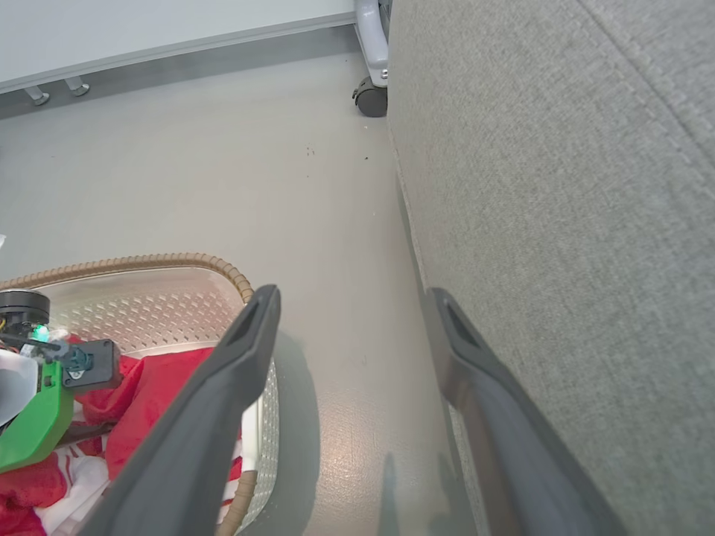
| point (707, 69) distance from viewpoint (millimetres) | 106 |
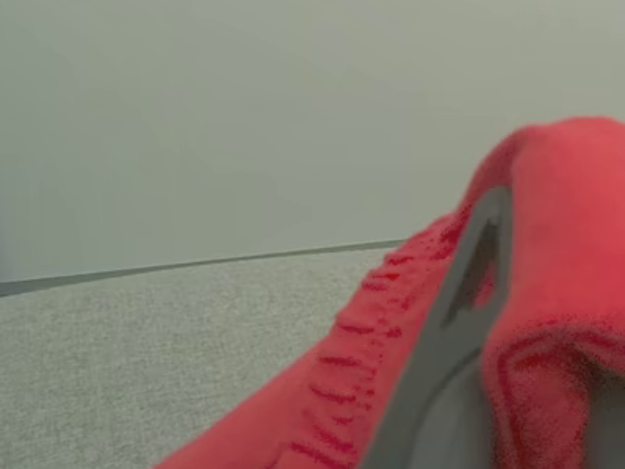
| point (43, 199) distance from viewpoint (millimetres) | 750 |
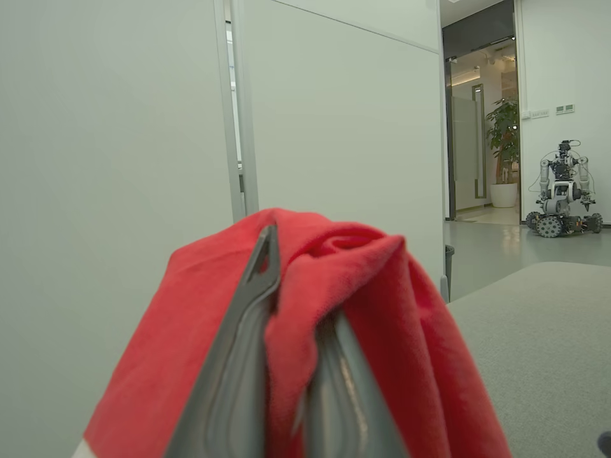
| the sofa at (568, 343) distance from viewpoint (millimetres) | 606 |
